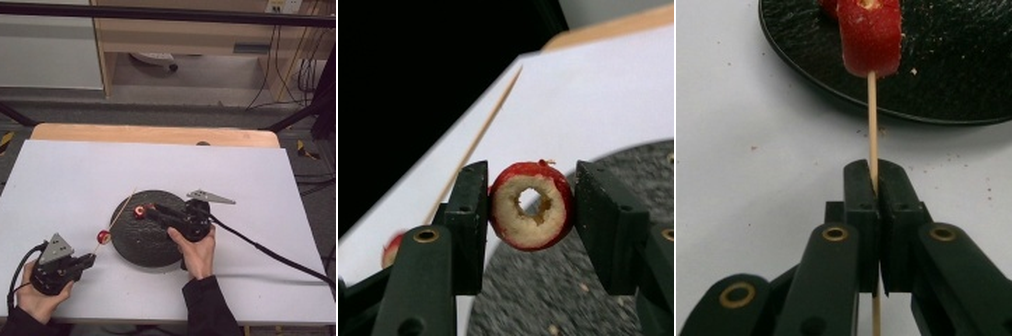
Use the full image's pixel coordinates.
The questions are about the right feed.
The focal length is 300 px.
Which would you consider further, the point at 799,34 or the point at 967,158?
the point at 799,34

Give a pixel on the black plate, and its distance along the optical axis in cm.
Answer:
[991,77], 19.1 cm

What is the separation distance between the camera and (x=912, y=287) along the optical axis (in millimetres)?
78

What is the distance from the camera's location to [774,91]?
0.598ft

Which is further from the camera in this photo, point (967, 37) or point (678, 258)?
point (967, 37)

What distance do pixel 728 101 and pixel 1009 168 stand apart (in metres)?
0.163

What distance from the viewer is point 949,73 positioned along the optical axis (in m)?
0.193

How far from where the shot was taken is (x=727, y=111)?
0.559 ft

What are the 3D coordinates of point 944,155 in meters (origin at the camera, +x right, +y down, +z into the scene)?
(0.055, -0.007, 0.168)

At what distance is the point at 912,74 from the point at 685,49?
147 mm

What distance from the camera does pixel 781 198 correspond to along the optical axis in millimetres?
145

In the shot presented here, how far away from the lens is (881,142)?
16.9cm

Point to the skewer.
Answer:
(872, 119)

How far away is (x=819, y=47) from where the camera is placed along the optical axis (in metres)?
0.188

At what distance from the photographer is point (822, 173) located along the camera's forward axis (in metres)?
0.155

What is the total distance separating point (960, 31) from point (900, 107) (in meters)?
0.111

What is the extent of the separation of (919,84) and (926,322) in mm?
143

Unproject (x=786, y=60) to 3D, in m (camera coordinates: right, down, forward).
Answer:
(-0.031, -0.058, 0.164)

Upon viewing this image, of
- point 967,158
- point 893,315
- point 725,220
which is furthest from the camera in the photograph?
point 967,158
